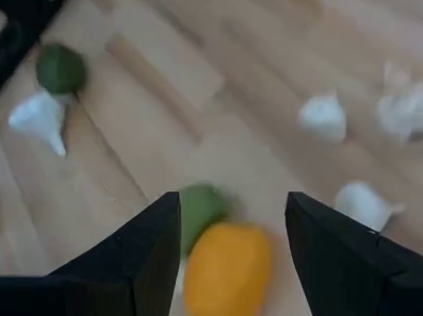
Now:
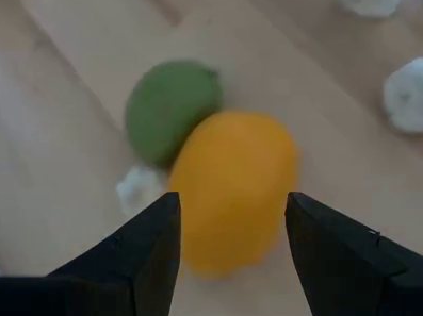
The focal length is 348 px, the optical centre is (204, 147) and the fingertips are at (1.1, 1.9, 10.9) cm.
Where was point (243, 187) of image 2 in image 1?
[231, 279]
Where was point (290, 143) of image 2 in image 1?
[264, 245]
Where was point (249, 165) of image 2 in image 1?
[234, 264]
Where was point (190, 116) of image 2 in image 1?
[203, 222]
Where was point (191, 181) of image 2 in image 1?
[200, 273]
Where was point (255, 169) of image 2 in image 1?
[238, 267]
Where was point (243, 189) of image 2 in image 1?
[231, 280]
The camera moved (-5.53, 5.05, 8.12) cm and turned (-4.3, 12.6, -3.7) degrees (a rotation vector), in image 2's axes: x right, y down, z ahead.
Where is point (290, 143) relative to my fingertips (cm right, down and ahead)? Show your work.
Same point in image 1: (264, 245)
Lens distortion: small
Corrected for the turn = (264, 245) rotated by (4.3, -12.6, 3.7) degrees = (181, 217)
Parallax in x = 181 - 290 = -109 px
Pixels from centre = 181 - 204 = -23 px
Depth = (focal length × move right - pixels from centre × move ahead) / parallax = (348 × (-5.53) - (-23) × 8.12) / (-109) = (-1924.44 - (-186.76)) / (-109) = -1737.68 / (-109) = 15.9 cm
Right of the camera = (x - centre x) × depth / focal length = (290 - 204) × 15.9 / 348 = 3.9 cm
Down from the camera = (y - centre y) × depth / focal length = (143 - 147) × 15.9 / 348 = -0.2 cm
From the fingertips = (right, down, depth) - fingertips = (3.9, -0.2, 15.9) - (1.1, 1.9, 10.9) = (2.8, -2.1, 5.0) cm
Would the fingertips close on that exact spot? no
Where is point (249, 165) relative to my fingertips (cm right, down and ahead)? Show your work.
Same point in image 1: (234, 264)
Lens distortion: small
Corrected for the turn = (234, 264) rotated by (4.3, -12.6, 3.7) degrees = (151, 235)
Parallax in x = 151 - 249 = -98 px
Pixels from centre = 151 - 204 = -53 px
Depth = (focal length × move right - pixels from centre × move ahead) / parallax = (348 × (-5.53) - (-53) × 8.12) / (-98) = (-1924.44 - (-430.36)) / (-98) = -1494.08 / (-98) = 15.2 cm
Right of the camera = (x - centre x) × depth / focal length = (249 - 204) × 15.2 / 348 = 2.0 cm
Down from the camera = (y - centre y) × depth / focal length = (165 - 147) × 15.2 / 348 = 0.8 cm
From the fingertips = (right, down, depth) - fingertips = (2.0, 0.8, 15.2) - (1.1, 1.9, 10.9) = (0.9, -1.1, 4.3) cm
Would the fingertips close on that exact spot? no
